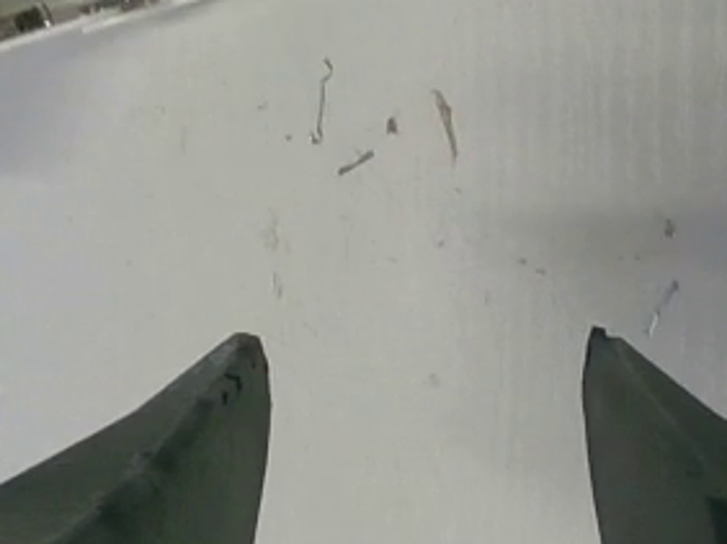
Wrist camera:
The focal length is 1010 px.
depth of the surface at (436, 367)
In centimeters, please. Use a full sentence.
In this image, the depth of the surface at (436, 367) is roughly 23.7 centimeters.
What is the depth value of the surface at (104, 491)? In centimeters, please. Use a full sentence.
The depth of the surface at (104, 491) is 8.9 centimeters.
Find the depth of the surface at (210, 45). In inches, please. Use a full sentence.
Along the camera's viewing axis, the surface at (210, 45) is 10.7 inches out.
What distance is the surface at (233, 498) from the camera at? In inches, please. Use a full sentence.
The depth of the surface at (233, 498) is 4.8 inches.
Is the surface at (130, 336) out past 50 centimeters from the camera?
No
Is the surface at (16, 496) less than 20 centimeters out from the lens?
Yes
